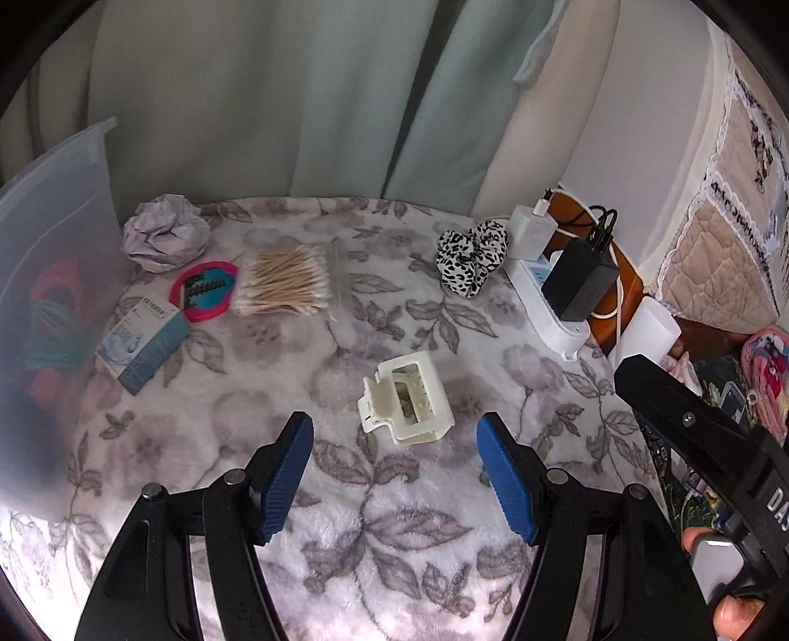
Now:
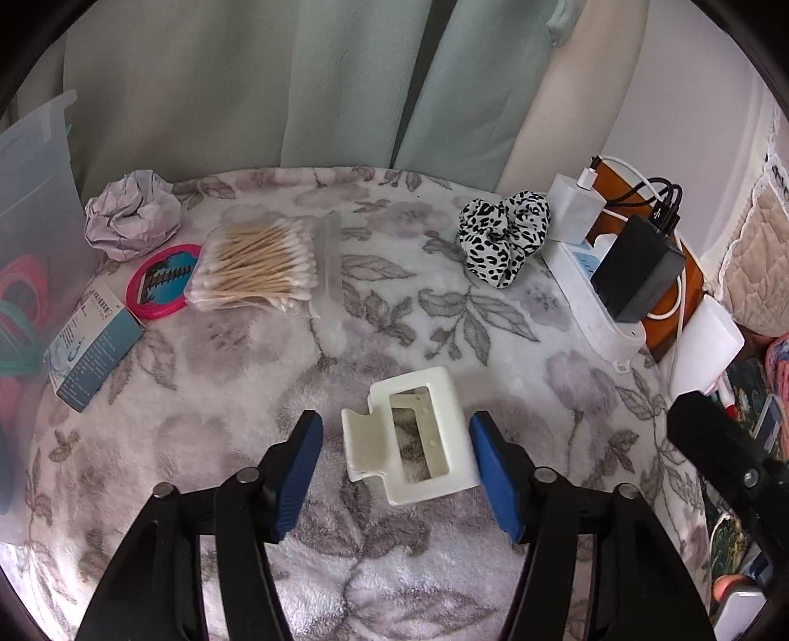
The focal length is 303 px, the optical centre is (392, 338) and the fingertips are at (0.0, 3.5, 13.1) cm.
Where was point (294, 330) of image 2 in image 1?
[315, 329]
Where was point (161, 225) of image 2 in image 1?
[194, 244]
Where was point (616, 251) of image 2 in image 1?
[559, 266]
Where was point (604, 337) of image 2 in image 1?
[552, 333]
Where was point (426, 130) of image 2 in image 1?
[412, 166]
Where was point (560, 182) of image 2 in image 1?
[518, 212]
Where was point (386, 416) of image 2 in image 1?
[391, 384]
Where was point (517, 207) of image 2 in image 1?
[482, 233]
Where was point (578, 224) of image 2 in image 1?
[534, 243]
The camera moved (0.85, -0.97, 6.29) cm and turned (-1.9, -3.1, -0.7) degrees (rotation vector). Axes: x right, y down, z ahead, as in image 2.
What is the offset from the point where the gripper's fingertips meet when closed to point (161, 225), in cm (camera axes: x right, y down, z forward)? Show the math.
In image 1: (194, 244)
Lens distortion: too large to triangulate
Estimated depth ≈ 17.0 cm
Right of the camera ≈ -17.8 cm
Down from the camera ≈ -8.7 cm
Offset = (right, down, depth) − fingertips = (-17.8, -8.7, 17.0) − (0.0, 3.5, 13.1) = (-17.8, -12.2, 3.9) cm
Between the fingers? no
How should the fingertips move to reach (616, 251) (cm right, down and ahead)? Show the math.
In image 1: (559, 266)
Lens distortion: too large to triangulate
Estimated depth ≈ 15.1 cm
Right of the camera ≈ 14.5 cm
Down from the camera ≈ -5.7 cm
Offset = (right, down, depth) − fingertips = (14.5, -5.7, 15.1) − (0.0, 3.5, 13.1) = (14.5, -9.2, 2.0) cm
Between the fingers? no
